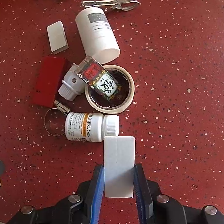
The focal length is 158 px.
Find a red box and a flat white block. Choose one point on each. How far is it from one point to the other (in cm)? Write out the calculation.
Red box: at (48, 81), depth ≈ 20.6 cm
Flat white block: at (119, 165), depth ≈ 11.7 cm
Difference across the image ≈ 14.1 cm
Depth difference = 20.6 - 11.7 = 8.9 cm
Distance = sqrt(difference across the image^2 + depth difference^2) = sqrt(14.1^2 + 8.9^2) = 16.7 cm
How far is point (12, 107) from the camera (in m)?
0.215
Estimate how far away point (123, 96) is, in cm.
21.0
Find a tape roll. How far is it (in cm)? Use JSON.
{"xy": [131, 91], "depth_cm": 19.5}
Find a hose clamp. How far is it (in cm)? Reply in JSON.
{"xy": [55, 122], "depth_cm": 21.9}
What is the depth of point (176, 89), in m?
0.223
